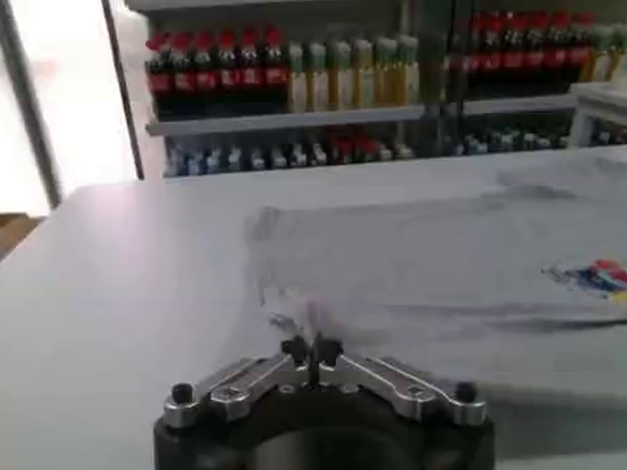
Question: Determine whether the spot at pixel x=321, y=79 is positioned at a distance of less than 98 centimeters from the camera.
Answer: No

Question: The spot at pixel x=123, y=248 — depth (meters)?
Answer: 0.46 meters

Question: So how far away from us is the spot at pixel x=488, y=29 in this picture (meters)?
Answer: 1.39 meters

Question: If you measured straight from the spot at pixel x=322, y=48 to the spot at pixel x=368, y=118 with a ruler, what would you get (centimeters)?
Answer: 26 centimeters

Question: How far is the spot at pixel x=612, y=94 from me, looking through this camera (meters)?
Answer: 1.16 meters

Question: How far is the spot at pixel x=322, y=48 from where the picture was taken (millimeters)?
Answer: 1332 millimeters

